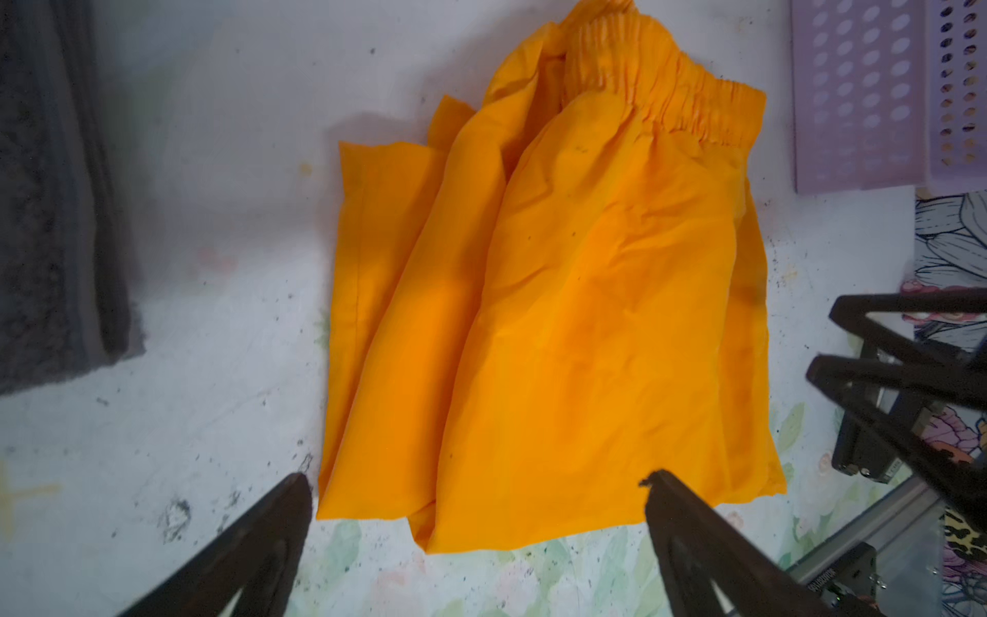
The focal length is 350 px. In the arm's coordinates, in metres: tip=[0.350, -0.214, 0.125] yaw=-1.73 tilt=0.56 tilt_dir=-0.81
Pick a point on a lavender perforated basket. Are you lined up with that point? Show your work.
Lavender perforated basket: at (889, 65)
Spot straight below the gripper: (419, 404)
Gap right in the image ~ 0.342 m
Gap up in the image ~ 0.204 m
Image right, in the arm's axes = (cos(yaw), sin(yaw)) = (cos(-1.73), sin(-1.73)) = (-0.159, -0.987)
Image up, in the arm's axes = (-sin(yaw), cos(yaw)) = (0.987, -0.159)
Move = gap right * image right + gap up * image up = 0.342 * (-0.159, -0.987) + 0.204 * (0.987, -0.159) = (0.147, -0.370) m
Target = tip + move = (0.350, -0.214) + (0.147, -0.370) = (0.497, -0.584) m
Distance to move = sqrt(0.147**2 + (-0.370)**2) = 0.398 m
Lined up (within 0.02 m)? 0.398 >= 0.02, so no
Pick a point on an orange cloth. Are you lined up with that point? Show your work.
Orange cloth: at (550, 315)
Spot straight below the gripper: (419, 404)
Gap right in the image ~ 0.059 m
Gap up in the image ~ 0.041 m
Image right, in the arm's axes = (cos(yaw), sin(yaw)) = (cos(-1.73), sin(-1.73)) = (-0.159, -0.987)
Image up, in the arm's axes = (-sin(yaw), cos(yaw)) = (0.987, -0.159)
Move = gap right * image right + gap up * image up = 0.059 * (-0.159, -0.987) + 0.041 * (0.987, -0.159) = (0.031, -0.065) m
Target = tip + move = (0.350, -0.214) + (0.031, -0.065) = (0.381, -0.279) m
Distance to move = sqrt(0.031**2 + (-0.065)**2) = 0.072 m
Lined up (within 0.02 m)? 0.072 >= 0.02, so no
